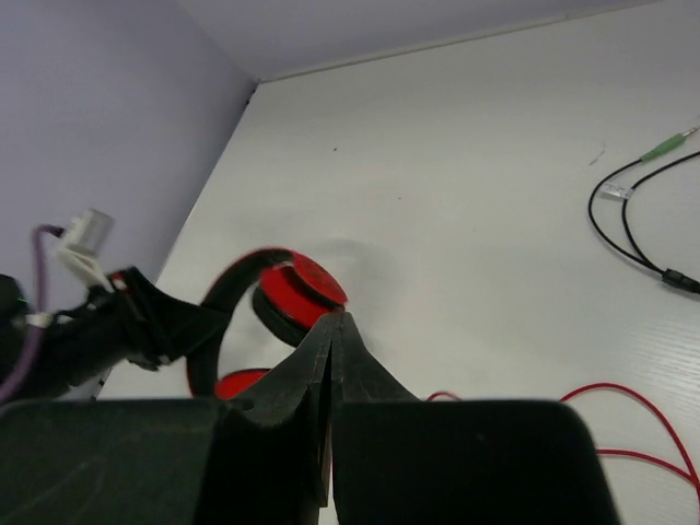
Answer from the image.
[request] quick q: the headphones @ (289, 301) under 0.23 m from the cam? (yes/no)
[reply] no
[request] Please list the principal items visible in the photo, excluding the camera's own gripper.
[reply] Headphones, cables, a second robotic arm, a white table
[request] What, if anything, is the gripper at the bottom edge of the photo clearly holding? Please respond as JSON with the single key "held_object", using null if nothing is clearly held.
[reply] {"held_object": null}
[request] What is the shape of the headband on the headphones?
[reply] The headband has a curved, arch-like shape.
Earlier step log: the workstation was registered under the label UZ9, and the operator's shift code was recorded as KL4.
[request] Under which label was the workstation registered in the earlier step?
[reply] The workstation was registered under the label UZ9.
